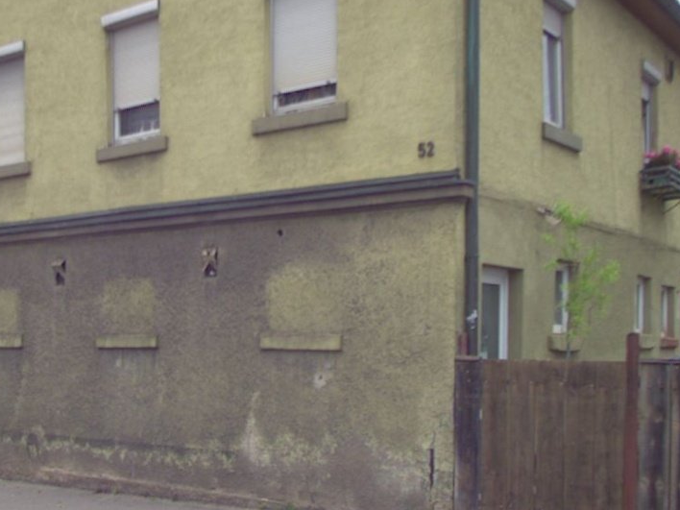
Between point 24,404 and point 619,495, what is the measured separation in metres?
6.69

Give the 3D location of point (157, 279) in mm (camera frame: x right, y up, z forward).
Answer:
(-1908, -233, 9932)

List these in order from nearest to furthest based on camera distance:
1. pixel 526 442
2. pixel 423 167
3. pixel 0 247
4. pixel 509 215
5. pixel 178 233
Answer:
pixel 526 442 < pixel 423 167 < pixel 509 215 < pixel 178 233 < pixel 0 247

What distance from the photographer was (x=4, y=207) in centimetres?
1133

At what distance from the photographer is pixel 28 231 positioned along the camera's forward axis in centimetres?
1095

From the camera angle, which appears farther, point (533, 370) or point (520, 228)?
point (520, 228)

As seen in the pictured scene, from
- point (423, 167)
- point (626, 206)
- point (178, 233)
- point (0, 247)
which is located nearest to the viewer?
point (423, 167)

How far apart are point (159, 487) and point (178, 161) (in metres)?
3.32

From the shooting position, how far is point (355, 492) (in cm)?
862

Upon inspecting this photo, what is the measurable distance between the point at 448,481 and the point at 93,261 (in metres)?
4.63

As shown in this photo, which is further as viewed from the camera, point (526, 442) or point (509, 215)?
point (509, 215)

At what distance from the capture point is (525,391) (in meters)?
7.91

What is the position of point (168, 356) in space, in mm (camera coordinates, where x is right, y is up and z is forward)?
(-1783, -1022, 9850)

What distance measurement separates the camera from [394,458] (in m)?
8.42

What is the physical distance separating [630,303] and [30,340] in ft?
23.9

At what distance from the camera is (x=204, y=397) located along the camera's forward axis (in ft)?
31.2

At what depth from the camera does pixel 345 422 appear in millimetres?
8725

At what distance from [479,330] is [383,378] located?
0.92m

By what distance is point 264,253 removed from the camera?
30.6 feet

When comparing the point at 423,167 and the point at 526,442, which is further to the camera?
the point at 423,167

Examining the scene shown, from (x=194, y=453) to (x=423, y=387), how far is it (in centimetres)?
257

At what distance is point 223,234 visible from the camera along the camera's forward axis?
956 centimetres

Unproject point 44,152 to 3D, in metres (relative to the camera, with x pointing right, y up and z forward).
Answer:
(-3.48, 1.20, 11.08)
